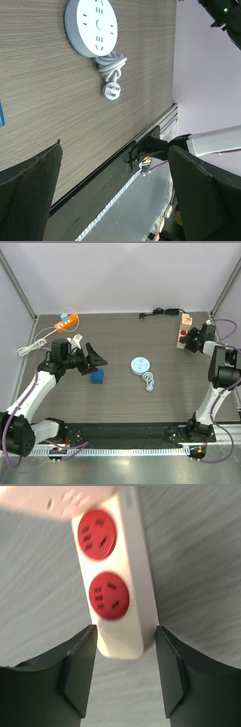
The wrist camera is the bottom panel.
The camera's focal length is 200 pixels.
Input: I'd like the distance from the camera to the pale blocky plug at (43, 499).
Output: About 4.5 inches.
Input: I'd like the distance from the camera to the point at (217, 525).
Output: About 4.8 inches.
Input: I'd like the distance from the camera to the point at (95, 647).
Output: About 5.7 inches.
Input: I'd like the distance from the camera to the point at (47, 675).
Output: About 2.4 inches.
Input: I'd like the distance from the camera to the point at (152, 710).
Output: About 7.0 inches.
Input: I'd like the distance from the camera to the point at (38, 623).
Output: About 10.3 inches.
